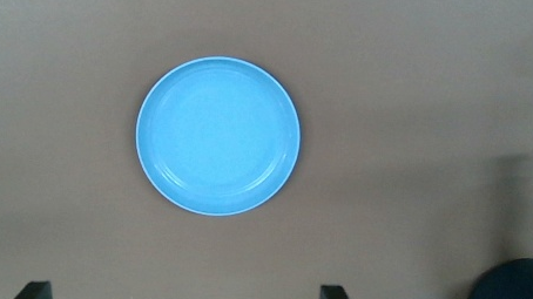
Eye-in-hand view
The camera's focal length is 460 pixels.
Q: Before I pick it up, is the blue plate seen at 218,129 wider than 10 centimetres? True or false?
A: True
